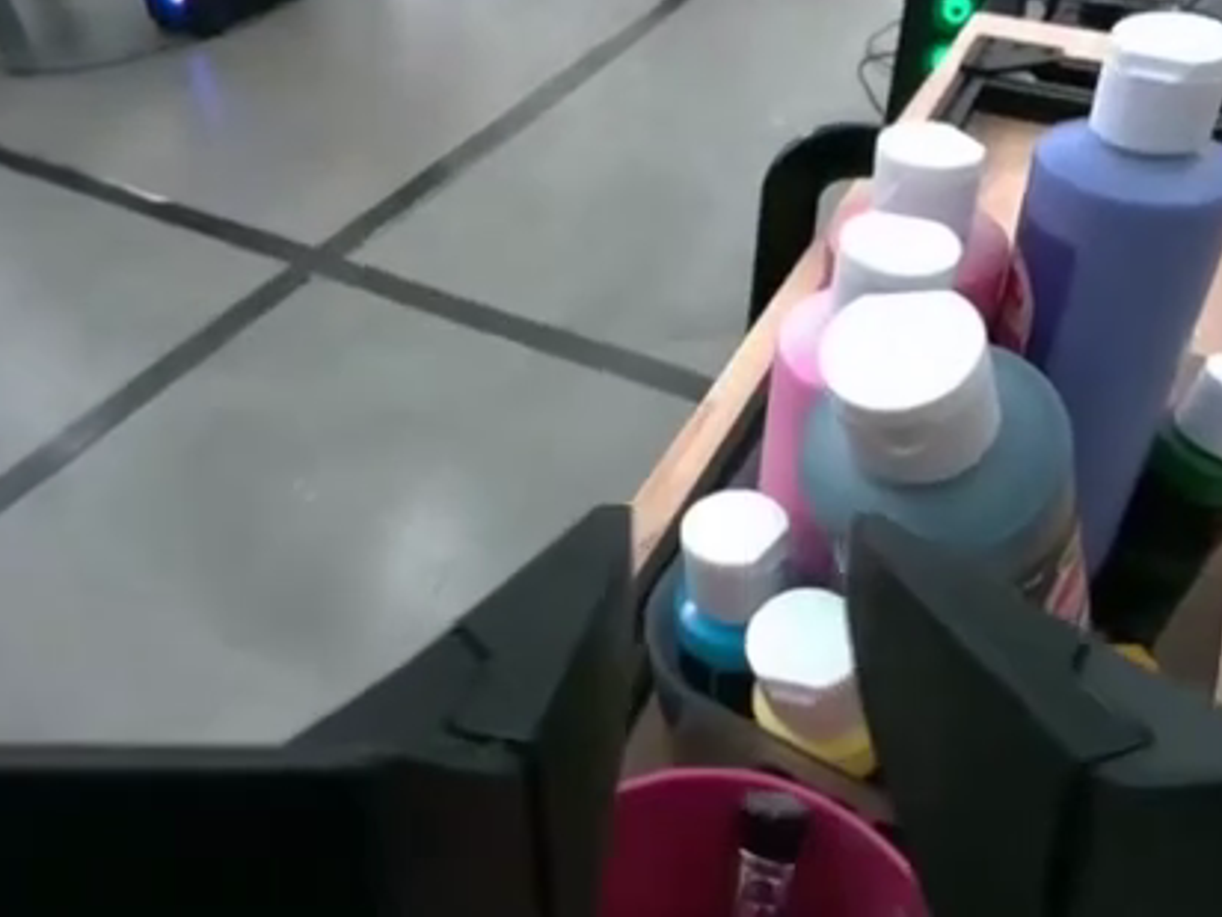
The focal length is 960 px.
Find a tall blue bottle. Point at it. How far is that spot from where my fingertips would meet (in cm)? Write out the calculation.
Where the fingertips would meet: pixel (744, 571), depth ≈ 11.0 cm
Tall blue bottle: pixel (1140, 185), depth ≈ 22.2 cm
Ahead = object depth - fingertip depth = 22.2 - 11.0 = 11.2 cm
Right of the fingertips ≈ 10.3 cm
Down from the fingertips ≈ -7.0 cm
Straight-line distance = √(ahead² + right² + down²) = √(11.2² + 10.3² + (-7.0)²) = 16.7 cm
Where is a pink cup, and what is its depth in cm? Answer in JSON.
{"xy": [671, 826], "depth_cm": 16.3}
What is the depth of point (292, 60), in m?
2.892
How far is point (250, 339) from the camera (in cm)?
186.4
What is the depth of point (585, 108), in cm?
264.1
